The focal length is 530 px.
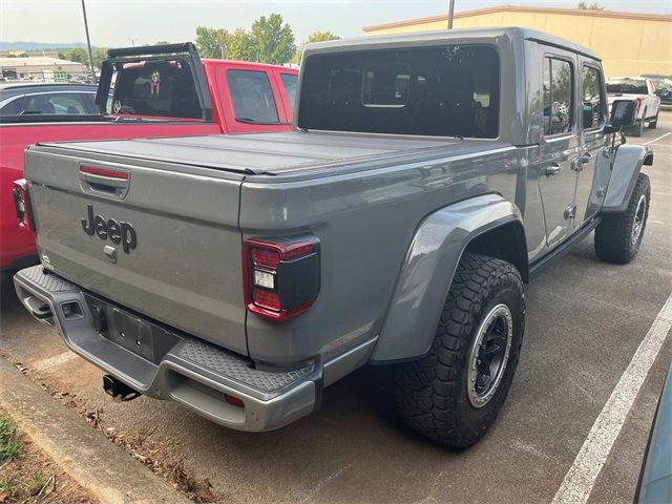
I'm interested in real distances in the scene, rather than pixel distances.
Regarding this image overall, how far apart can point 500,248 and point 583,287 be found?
91.1 inches

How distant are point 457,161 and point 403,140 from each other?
96 cm

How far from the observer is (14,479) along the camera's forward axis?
2.22m

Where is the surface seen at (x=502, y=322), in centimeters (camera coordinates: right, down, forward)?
(86, 37, 275)

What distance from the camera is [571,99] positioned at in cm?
392

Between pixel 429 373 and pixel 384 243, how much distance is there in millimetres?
671

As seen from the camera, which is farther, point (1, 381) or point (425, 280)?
point (1, 381)

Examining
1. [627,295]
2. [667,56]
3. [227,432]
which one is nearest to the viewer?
[227,432]

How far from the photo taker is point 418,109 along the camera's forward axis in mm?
3502

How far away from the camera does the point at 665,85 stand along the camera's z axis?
29.2 metres

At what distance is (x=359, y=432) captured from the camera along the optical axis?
2.79 m

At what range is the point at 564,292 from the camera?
15.6 feet

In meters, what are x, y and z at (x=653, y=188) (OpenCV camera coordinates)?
(5.86, -1.17, 9.84)

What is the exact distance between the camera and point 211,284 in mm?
1946

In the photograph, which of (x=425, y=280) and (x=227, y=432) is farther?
(x=227, y=432)

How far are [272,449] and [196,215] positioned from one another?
4.47 ft

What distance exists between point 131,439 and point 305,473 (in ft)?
3.02

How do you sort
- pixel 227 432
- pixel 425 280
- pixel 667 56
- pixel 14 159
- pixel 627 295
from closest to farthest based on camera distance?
pixel 425 280 → pixel 227 432 → pixel 14 159 → pixel 627 295 → pixel 667 56

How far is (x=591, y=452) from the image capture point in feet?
8.61

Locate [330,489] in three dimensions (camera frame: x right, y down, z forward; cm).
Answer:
(-3, 106, 237)

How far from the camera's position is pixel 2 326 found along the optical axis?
4016mm

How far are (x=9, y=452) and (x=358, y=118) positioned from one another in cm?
287
